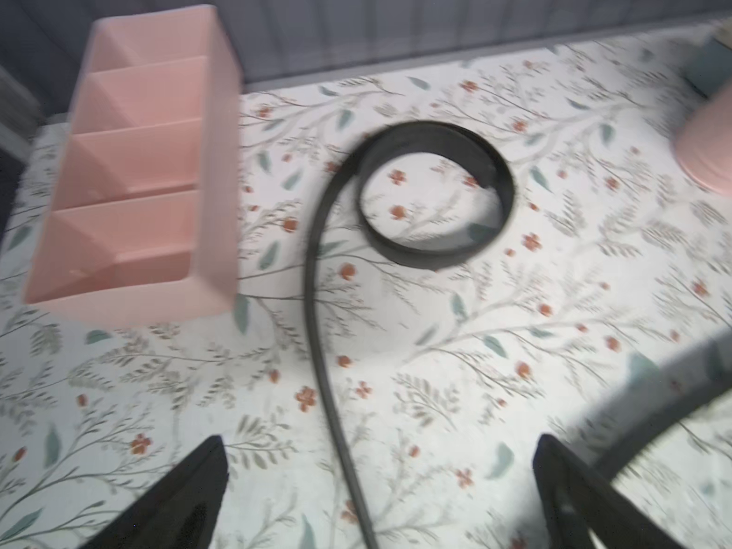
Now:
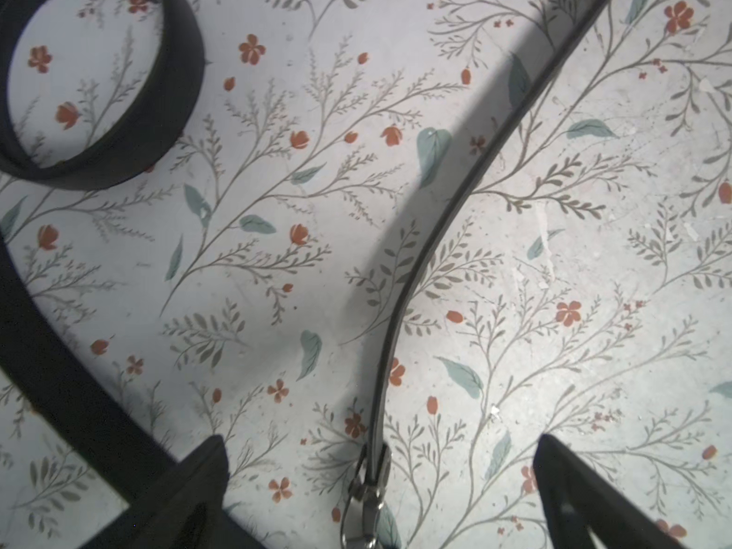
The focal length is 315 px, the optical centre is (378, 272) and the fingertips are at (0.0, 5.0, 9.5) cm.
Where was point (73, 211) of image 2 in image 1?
[373, 266]
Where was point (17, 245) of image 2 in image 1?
[324, 264]
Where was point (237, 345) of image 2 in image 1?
[446, 422]
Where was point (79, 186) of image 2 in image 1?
[386, 255]
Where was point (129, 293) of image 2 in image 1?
[384, 337]
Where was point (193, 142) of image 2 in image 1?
[471, 271]
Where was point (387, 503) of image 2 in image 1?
out of view
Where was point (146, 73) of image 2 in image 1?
[460, 219]
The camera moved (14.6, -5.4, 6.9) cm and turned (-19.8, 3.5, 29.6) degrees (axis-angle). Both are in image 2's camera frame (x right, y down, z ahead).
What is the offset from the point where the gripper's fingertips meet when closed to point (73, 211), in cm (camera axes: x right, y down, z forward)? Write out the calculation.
In image 1: (373, 266)
Lens distortion: small
With the camera's turn undone = (373, 266) rotated by (19.8, -3.5, -29.6) degrees = (322, 166)
Shift in x = 322 − 73 = 249 px
Pixels from centre = 322 − 378 = -56 px
Depth = (focal length × move right − pixels from centre × move ahead) ÷ shift = (315 × 14.6 − (-56) × 6.9) ÷ 249 = (4599 − (-386.4)) ÷ 249 = 4985.4 ÷ 249 = 20.0 cm
Right of the camera ≈ -19.4 cm
Down from the camera ≈ -3.7 cm
Offset = (right, down, depth) − fingertips = (-19.4, -3.7, 20.0) − (0.0, 5.0, 9.5) = (-19.4, -8.7, 10.5) cm
Between the fingers? no
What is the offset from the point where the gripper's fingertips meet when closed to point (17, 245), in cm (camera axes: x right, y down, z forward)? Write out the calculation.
In image 1: (324, 264)
Lens distortion: small
With the camera's turn undone = (324, 264) rotated by (19.8, -3.5, -29.6) degrees = (276, 190)
Shift in x = 276 − 17 = 259 px
Pixels from centre = 276 − 378 = -102 px
Depth = (focal length × move right − pixels from centre × move ahead) ÷ shift = (315 × 14.6 − (-102) × 6.9) ÷ 259 = (4599 − (-703.8)) ÷ 259 = 5302.8 ÷ 259 = 20.5 cm
Right of the camera ≈ -23.7 cm
Down from the camera ≈ -1.7 cm
Offset = (right, down, depth) − fingertips = (-23.7, -1.7, 20.5) − (0.0, 5.0, 9.5) = (-23.7, -6.7, 11.0) cm
Between the fingers? no
